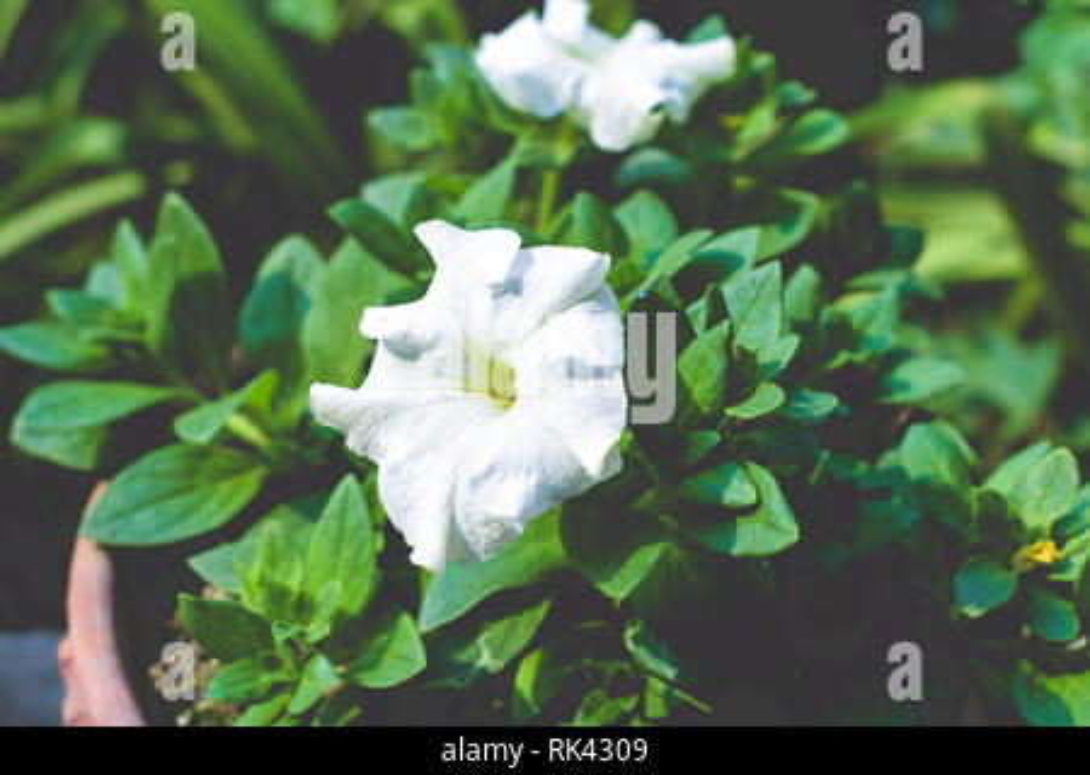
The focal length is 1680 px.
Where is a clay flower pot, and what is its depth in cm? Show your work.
Pixel: (95, 643)
Endpoints: (95, 488), (100, 725)
Apparent size = sqrt((100 - 95)^2 + (725 - 488)^2) = 237 px
Actual size: about 6.0 cm
Depth = focal length * actual size / apparent size = 1680 * 6.0 / 237 = 42.5 cm
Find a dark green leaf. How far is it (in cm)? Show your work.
Pixel: (175, 495)
Endpoints: (81, 529), (262, 468)
Apparent size = sqrt((262 - 81)^2 + (529 - 468)^2) = 191 px
Actual size: about 4.8 cm
Depth = focal length * actual size / apparent size = 1680 * 4.8 / 191 = 42.2 cm
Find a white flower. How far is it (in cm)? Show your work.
Pixel: (488, 393)
Endpoints: (412, 560), (555, 248)
Apparent size = sqrt((555 - 412)^2 + (560 - 248)^2) = 343 px
Actual size: about 7.0 cm
Depth = focal length * actual size / apparent size = 1680 * 7.0 / 343 = 34.3 cm
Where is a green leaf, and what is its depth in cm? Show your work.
Pixel: (190, 291)
Endpoints: (170, 194), (216, 383)
Apparent size = sqrt((216 - 170)^2 + (383 - 194)^2) = 195 px
Actual size: about 5.1 cm
Depth = focal length * actual size / apparent size = 1680 * 5.1 / 195 = 43.9 cm
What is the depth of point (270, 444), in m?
0.426
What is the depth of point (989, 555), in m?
0.384
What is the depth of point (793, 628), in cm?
41.1
